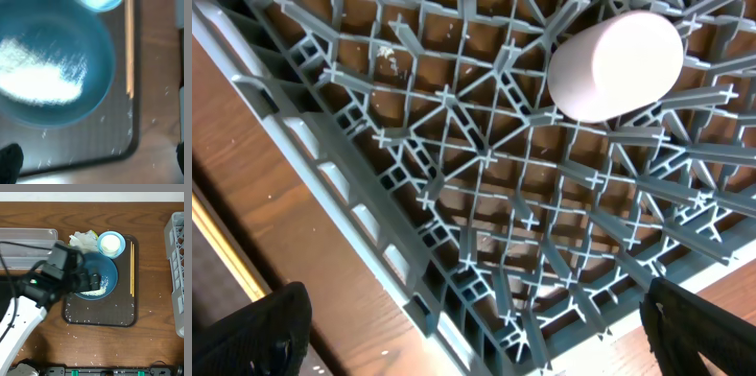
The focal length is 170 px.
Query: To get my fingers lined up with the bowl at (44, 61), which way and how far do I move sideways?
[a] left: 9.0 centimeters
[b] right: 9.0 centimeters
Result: a
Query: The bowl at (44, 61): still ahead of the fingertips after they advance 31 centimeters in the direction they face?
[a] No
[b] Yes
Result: a
